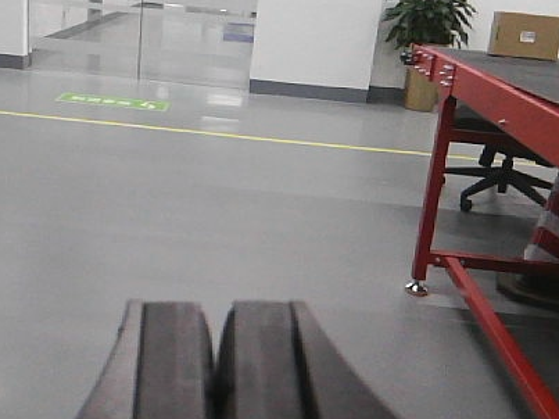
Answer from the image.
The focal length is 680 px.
Now determine: the red table at (x=549, y=125) or the brown cardboard package at (x=525, y=36), which is farther from the camera?
Answer:
That would be the brown cardboard package.
closer one? the point at (x=100, y=225) / the point at (x=537, y=366)
Answer:
That's the point at (x=537, y=366).
Which of the point at (x=78, y=333) and the point at (x=40, y=232) is the camera farther from?
Answer:
The point at (x=40, y=232), I'd say.
